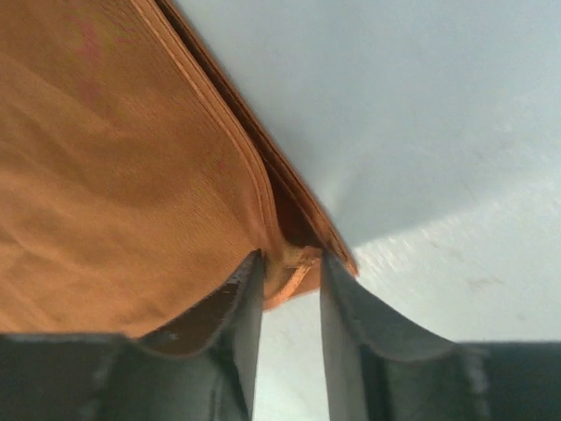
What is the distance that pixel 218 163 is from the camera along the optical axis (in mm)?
145

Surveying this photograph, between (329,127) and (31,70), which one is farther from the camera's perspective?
(31,70)

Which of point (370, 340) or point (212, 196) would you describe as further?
point (212, 196)

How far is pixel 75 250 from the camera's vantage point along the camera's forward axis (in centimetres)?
19.9

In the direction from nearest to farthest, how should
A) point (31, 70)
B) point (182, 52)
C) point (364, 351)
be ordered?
1. point (364, 351)
2. point (182, 52)
3. point (31, 70)

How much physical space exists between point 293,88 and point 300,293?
87 mm

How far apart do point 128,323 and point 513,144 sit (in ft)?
0.664

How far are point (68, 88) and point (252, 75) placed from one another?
0.071 m

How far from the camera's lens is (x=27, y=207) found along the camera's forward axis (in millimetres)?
191

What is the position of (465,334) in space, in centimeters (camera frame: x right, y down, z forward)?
(7.4, 5.0, 15.6)

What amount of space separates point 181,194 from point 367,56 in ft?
0.286

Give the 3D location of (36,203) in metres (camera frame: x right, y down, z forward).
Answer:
(-0.113, -0.003, 0.188)

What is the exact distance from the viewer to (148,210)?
0.169m

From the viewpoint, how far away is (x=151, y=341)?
0.073m

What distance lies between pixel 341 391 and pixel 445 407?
0.051m

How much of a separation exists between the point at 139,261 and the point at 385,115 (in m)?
0.131

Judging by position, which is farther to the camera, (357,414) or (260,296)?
(260,296)

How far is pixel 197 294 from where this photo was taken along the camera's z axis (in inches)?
7.48

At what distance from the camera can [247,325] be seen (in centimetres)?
9.6

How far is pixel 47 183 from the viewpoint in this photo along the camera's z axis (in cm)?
17.8

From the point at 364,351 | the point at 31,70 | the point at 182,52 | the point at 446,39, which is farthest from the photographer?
the point at 31,70

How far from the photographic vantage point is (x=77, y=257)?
0.662 ft

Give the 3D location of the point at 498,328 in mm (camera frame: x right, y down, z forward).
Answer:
(84, 46, 150)
